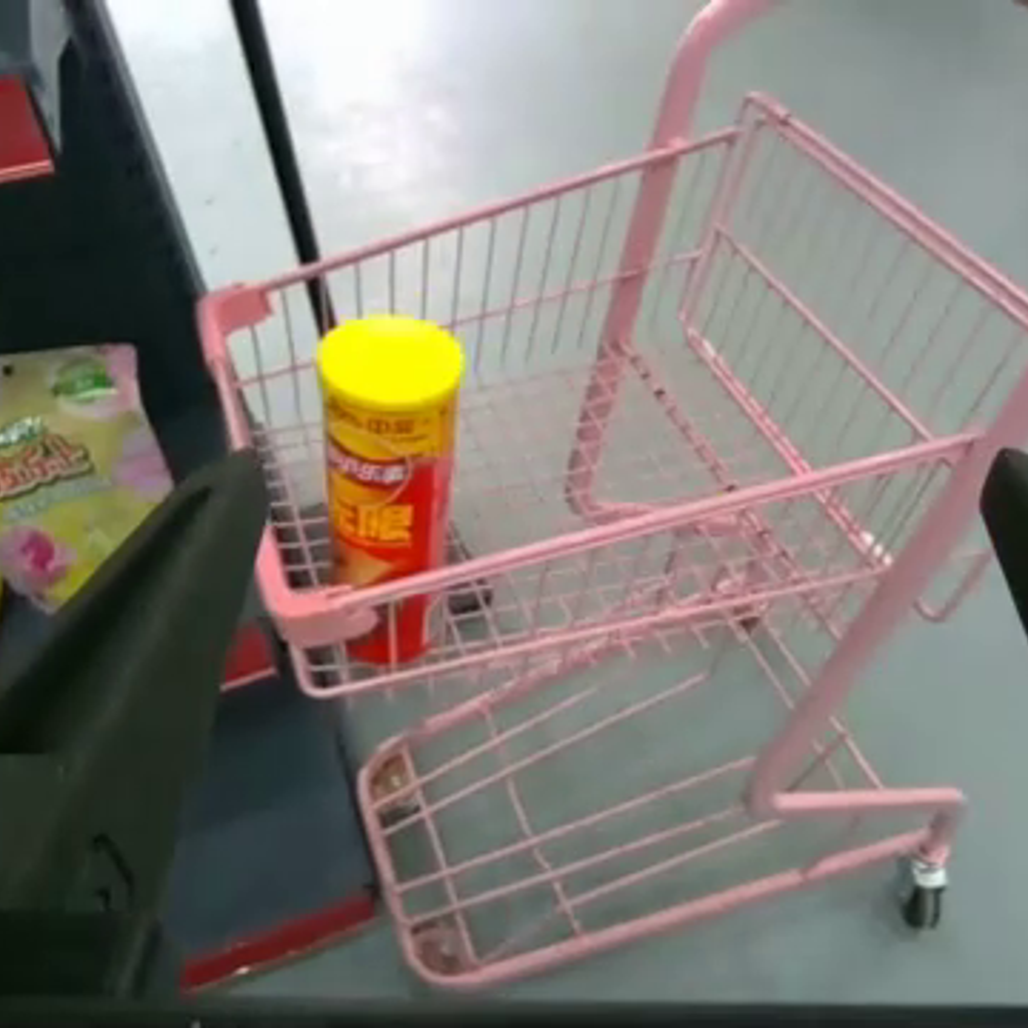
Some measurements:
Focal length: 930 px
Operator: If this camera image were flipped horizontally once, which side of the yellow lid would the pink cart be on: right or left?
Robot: Left
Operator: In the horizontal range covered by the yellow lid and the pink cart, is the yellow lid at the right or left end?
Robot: Left
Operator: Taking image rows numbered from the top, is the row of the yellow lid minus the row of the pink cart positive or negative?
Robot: Negative
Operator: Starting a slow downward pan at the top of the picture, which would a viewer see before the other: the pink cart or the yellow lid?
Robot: The yellow lid
